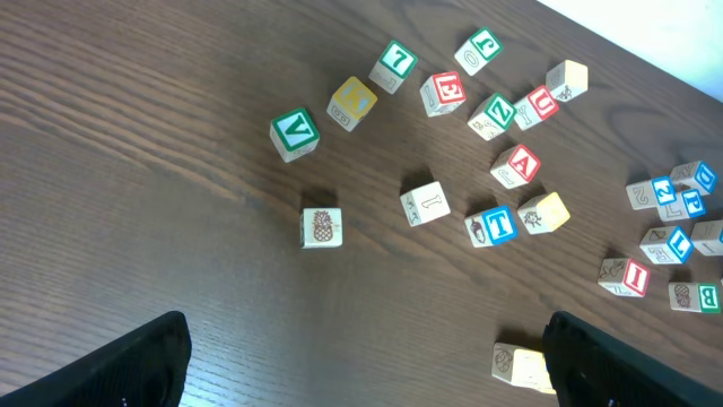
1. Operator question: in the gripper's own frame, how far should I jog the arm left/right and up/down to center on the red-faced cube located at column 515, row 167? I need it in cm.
To center the red-faced cube located at column 515, row 167 on the tool axis, the gripper moves 14.5 centimetres to the right and 5.1 centimetres down.
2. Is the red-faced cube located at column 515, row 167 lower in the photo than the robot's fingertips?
No.
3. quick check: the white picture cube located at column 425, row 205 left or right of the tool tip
Going by the photo, right.
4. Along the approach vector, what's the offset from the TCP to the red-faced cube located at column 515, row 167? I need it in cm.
Approx. 26.1 centimetres.
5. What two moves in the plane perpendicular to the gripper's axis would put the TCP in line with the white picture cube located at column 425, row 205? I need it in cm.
It's 5.3 centimetres to the right and 6.9 centimetres down in the gripper's frame.
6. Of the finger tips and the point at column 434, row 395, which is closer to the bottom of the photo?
The point at column 434, row 395 is closer to the bottom edge than the finger tips.
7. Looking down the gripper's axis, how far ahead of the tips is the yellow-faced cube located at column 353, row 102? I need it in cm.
It's 25.1 centimetres.
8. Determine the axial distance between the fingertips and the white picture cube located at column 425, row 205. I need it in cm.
Roughly 21.5 centimetres.
